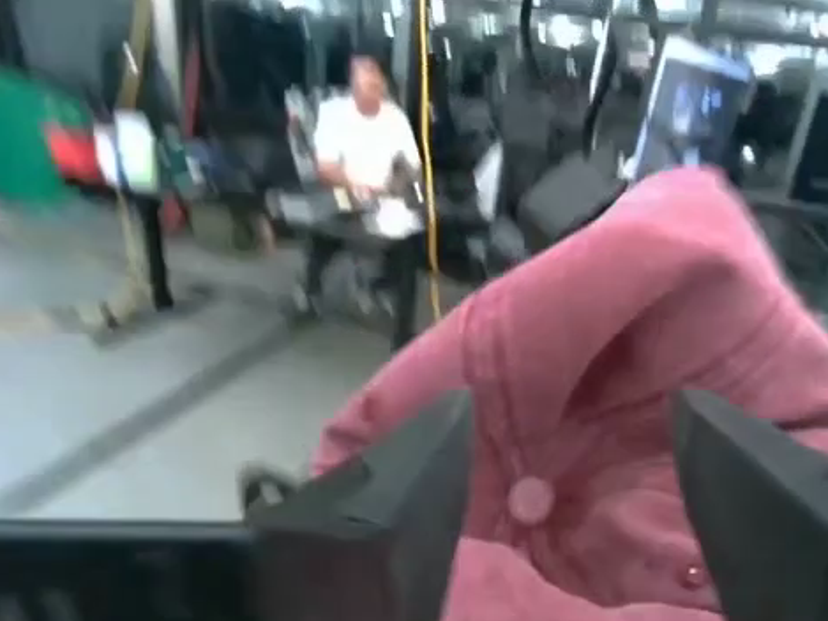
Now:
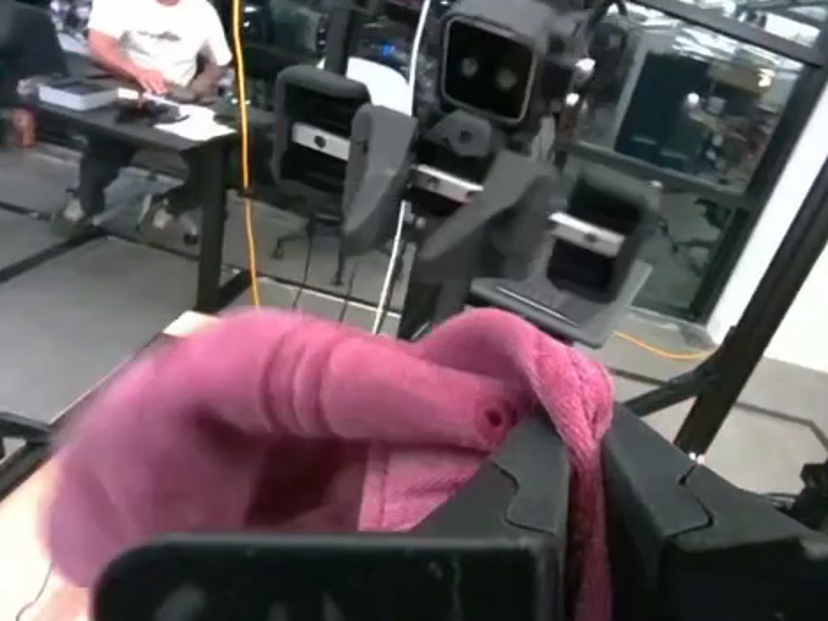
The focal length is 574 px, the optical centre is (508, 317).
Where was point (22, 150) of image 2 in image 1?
[265, 252]
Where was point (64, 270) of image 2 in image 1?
[292, 348]
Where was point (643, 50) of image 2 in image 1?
[815, 91]
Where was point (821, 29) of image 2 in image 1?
out of view
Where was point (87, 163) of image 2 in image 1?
[309, 258]
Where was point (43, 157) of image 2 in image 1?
[279, 255]
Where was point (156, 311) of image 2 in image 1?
[360, 381]
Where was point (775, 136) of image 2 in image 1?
out of view
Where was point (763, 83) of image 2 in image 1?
out of view
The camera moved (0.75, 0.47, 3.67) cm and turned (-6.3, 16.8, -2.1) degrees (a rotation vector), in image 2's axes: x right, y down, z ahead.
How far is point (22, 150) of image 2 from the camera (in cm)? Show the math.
Same point in image 1: (265, 252)
Lens distortion: small
With the camera's turn undone = (265, 252) rotated by (6.3, -16.8, 2.1) degrees = (26, 152)
Disparity in x = 26 - 22 = 4 px, too small to triangulate
Estimated depth ≈ 301.7 cm
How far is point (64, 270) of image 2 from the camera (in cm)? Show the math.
Same point in image 1: (292, 348)
Lens distortion: small
With the camera's turn undone = (292, 348) rotated by (6.3, -16.8, 2.1) degrees = (68, 271)
Disparity in x = 68 - 64 = 4 px, too small to triangulate
Estimated depth ≈ 230.9 cm
